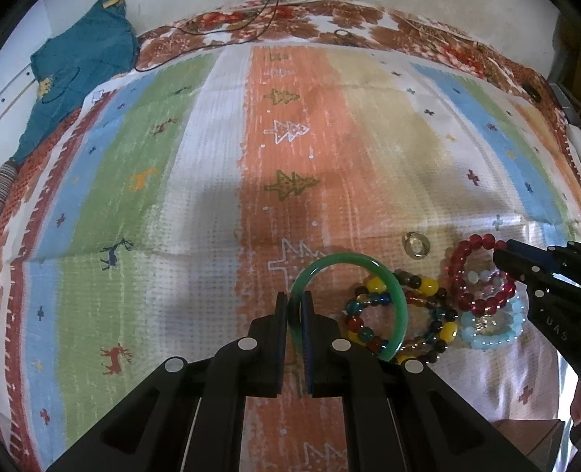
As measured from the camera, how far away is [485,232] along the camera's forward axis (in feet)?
0.504

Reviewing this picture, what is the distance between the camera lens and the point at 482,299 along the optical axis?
0.427 ft

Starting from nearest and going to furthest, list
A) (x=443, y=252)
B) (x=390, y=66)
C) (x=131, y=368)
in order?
1. (x=131, y=368)
2. (x=443, y=252)
3. (x=390, y=66)

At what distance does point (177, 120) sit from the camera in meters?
0.219

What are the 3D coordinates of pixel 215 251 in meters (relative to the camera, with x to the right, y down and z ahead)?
(-0.050, 0.010, 0.150)

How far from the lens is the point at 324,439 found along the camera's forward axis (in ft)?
0.314

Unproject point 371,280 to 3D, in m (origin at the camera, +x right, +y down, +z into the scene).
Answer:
(0.052, 0.029, 0.143)

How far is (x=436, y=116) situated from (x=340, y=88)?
0.423 feet

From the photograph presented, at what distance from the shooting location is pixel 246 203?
16.8 cm

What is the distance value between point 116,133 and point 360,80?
334 millimetres

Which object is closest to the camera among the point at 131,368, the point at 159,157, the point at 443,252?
the point at 131,368

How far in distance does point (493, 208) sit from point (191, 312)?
270 millimetres

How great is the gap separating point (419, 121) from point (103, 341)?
367 mm

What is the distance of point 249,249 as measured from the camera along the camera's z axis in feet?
0.501

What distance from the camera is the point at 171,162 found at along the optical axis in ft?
0.616

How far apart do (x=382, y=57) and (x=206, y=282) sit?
1.554 feet

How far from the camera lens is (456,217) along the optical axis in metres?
0.159

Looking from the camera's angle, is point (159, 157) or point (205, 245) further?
point (159, 157)

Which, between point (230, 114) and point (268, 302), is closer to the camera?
point (268, 302)

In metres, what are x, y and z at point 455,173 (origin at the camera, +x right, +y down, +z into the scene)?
(0.159, -0.062, 0.182)

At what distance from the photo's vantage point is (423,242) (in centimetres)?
15.3

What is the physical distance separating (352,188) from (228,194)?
9.4cm

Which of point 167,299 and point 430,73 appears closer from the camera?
point 167,299
